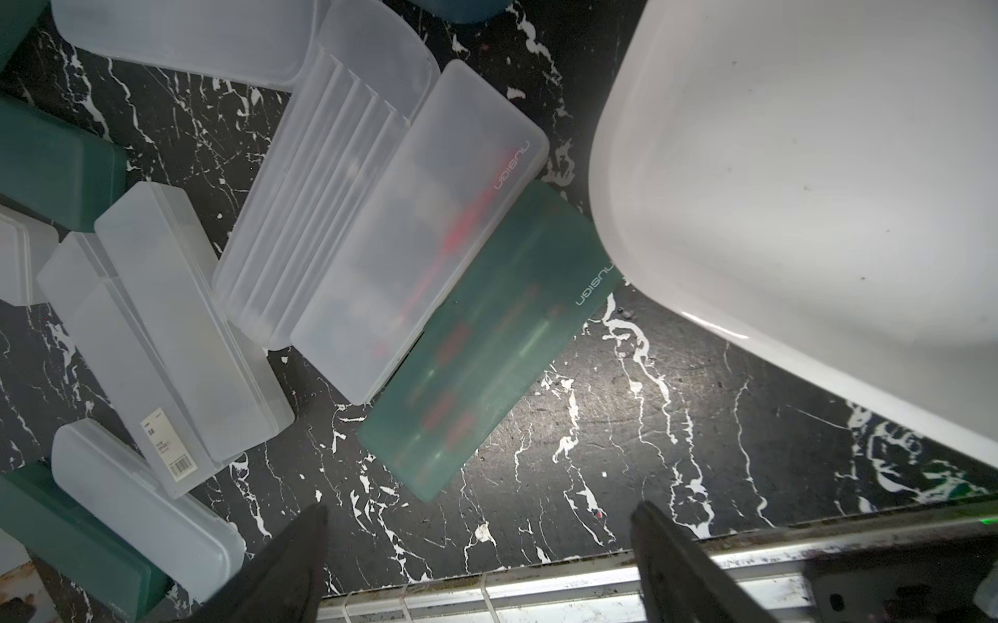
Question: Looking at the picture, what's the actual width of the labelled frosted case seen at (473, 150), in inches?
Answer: 2.9 in

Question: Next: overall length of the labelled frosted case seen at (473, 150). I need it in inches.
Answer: 7.6 in

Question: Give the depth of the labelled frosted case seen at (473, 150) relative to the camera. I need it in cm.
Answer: 19.6 cm

